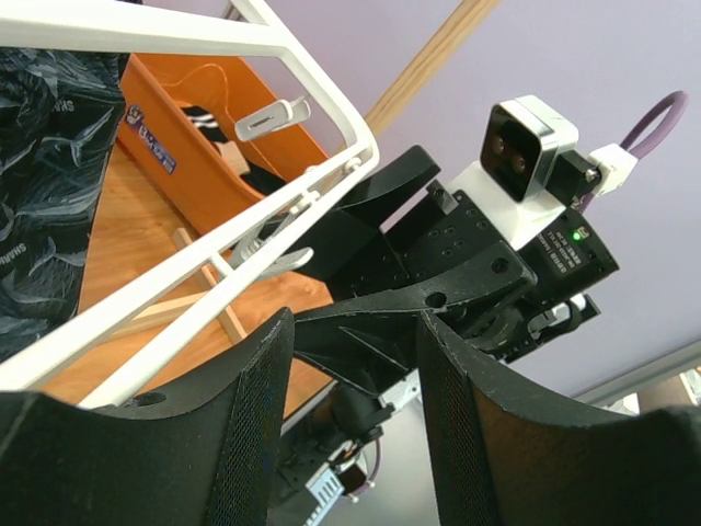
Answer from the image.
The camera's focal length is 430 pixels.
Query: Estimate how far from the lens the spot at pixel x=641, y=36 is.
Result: 607 mm
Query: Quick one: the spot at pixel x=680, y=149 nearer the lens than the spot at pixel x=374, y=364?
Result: No
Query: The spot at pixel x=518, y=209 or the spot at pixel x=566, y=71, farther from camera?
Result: The spot at pixel x=566, y=71
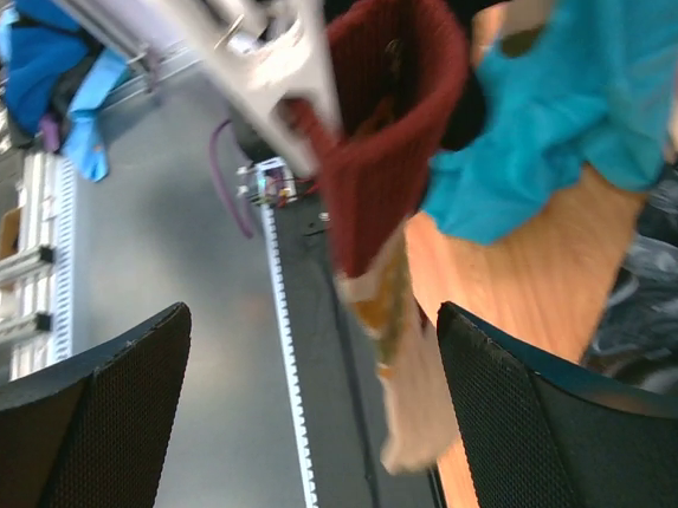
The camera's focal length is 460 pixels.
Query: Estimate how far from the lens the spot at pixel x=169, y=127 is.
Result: 704 mm
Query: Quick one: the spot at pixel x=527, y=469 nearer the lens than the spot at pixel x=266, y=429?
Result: Yes
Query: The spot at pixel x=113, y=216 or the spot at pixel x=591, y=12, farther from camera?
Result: The spot at pixel x=113, y=216
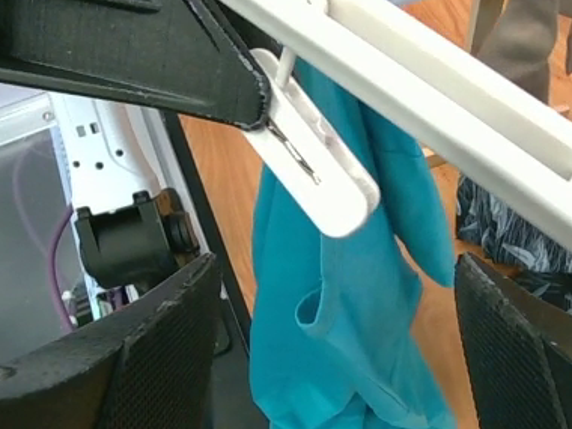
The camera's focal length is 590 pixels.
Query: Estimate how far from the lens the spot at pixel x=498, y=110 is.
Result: 109 mm
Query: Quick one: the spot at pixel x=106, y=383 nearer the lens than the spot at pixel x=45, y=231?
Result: Yes
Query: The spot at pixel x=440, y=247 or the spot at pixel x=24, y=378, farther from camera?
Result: The spot at pixel x=440, y=247
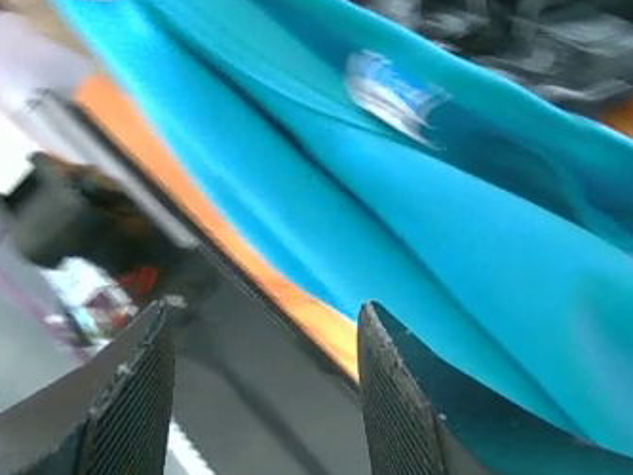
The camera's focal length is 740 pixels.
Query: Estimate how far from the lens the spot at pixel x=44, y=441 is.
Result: 76 mm
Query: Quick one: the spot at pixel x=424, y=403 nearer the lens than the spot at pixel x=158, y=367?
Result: Yes
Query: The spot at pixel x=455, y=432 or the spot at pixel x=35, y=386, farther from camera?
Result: The spot at pixel x=35, y=386
